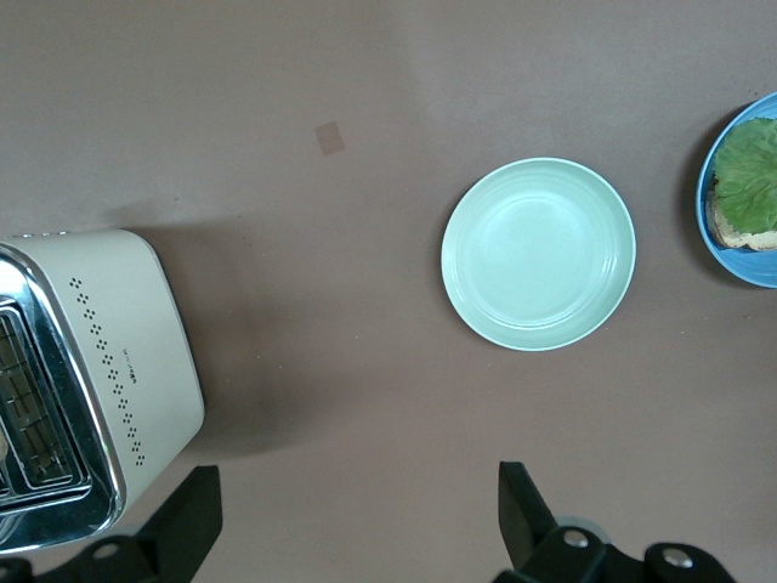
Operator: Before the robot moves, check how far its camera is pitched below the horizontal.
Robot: 79 deg
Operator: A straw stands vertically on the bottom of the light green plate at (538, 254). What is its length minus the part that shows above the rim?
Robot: 12 mm
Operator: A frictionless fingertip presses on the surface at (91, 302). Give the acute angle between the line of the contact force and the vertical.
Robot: 89 deg
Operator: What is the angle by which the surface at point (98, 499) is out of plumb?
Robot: 88 deg
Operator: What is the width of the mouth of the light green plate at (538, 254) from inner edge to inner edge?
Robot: 187 mm
